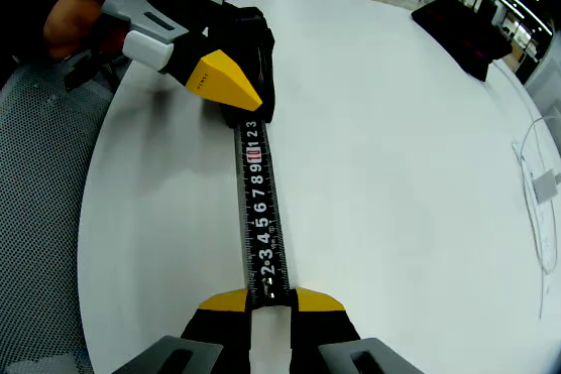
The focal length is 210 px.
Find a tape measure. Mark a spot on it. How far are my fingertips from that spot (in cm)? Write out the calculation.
Where the fingertips would meet: pixel (278, 280), depth ~ 12.5 cm
Tape measure: pixel (267, 283), depth ~ 10.6 cm
Ahead = object depth - fingertip depth = 10.6 - 12.5 = -1.9 cm
Right of the fingertips ~ -0.6 cm
Down from the fingertips ~ -0.8 cm
Straight-line distance = sqrt(ahead**2 + right**2 + down**2) = sqrt((-1.9)**2 + (-0.6)**2 + (-0.8)**2) = 2.1 cm
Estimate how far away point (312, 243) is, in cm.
14.1
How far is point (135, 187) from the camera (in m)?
0.163
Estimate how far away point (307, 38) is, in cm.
23.8
